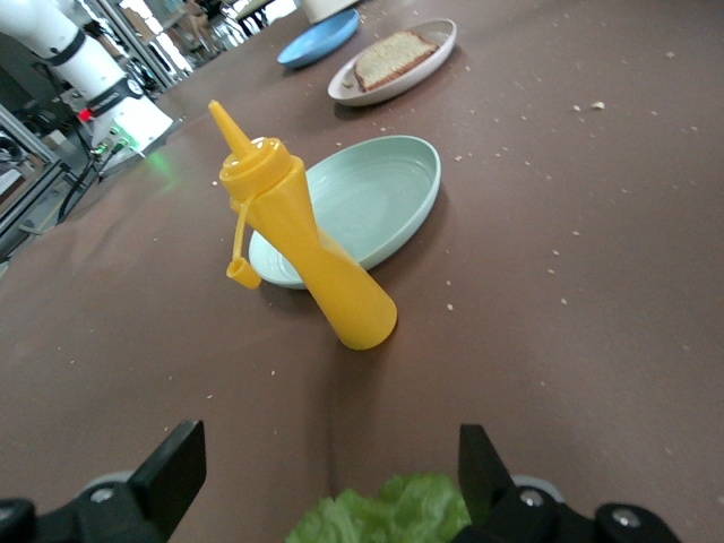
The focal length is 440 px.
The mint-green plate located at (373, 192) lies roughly 30.4cm from the fingertips.
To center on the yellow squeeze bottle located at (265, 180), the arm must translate left.
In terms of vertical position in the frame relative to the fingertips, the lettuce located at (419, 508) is further down.
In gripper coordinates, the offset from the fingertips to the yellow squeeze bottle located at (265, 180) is 3.8cm left, 9.9cm up and 6.7cm forward.
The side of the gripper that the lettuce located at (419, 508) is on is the right.
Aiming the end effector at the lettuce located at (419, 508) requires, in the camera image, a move down.
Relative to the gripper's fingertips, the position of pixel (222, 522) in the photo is lower.
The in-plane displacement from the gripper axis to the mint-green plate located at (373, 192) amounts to 2.2cm right and 10.7cm up.
